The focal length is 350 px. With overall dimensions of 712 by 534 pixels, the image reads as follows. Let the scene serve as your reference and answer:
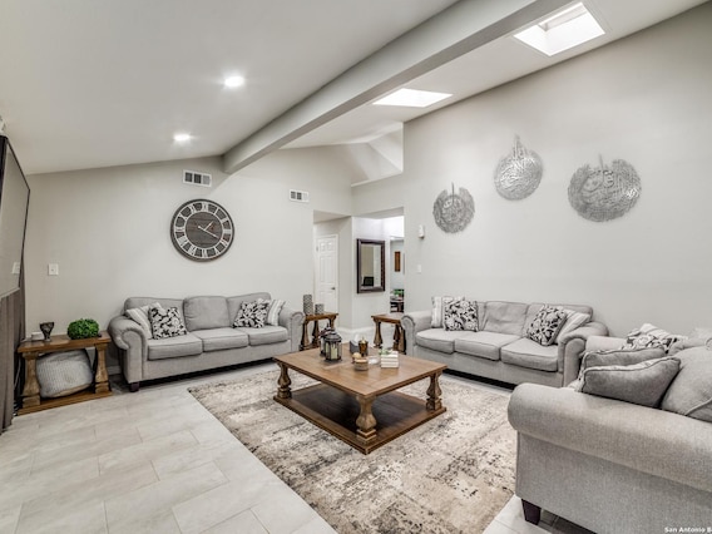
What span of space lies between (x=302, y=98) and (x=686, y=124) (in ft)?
11.3

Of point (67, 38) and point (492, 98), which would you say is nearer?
point (67, 38)

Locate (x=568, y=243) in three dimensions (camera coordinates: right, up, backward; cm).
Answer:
(234, 25, -380)

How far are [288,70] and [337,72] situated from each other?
38 cm

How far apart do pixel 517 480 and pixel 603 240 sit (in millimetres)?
2873

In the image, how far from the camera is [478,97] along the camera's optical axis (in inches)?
181

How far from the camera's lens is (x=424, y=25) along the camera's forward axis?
2.14 m

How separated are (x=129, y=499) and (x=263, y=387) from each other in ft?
5.54

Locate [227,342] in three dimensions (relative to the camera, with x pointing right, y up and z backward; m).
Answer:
(-1.44, -0.85, -4.07)

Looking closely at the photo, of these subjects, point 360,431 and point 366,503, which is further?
point 360,431

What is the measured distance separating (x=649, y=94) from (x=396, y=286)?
26.5ft

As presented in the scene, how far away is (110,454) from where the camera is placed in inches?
95.9

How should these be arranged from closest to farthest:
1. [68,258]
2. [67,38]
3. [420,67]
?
1. [67,38]
2. [420,67]
3. [68,258]

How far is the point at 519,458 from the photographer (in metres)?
1.68

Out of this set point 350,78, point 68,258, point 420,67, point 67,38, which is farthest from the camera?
point 68,258

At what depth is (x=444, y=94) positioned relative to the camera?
4.57 metres

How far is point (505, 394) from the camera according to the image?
340cm

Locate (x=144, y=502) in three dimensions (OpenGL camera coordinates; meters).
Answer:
(-1.12, -1.25, -1.94)

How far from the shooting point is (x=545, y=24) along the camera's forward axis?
3589 mm

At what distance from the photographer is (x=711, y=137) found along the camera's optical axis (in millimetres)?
2943

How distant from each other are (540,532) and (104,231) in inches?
195

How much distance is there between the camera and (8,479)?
85.6 inches

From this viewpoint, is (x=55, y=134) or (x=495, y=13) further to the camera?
(x=55, y=134)
